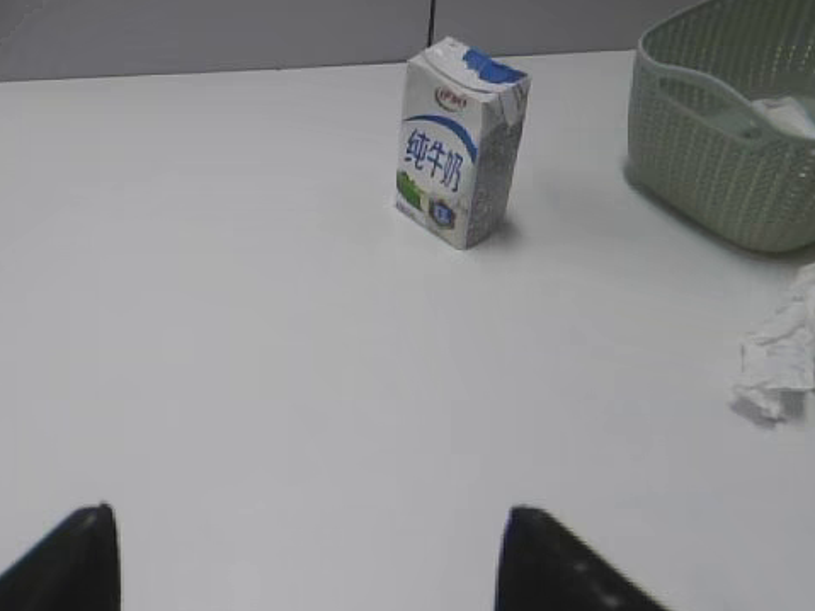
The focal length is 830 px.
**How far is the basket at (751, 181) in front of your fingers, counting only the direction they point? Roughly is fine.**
Approximately 37 centimeters.

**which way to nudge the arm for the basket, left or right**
Right!

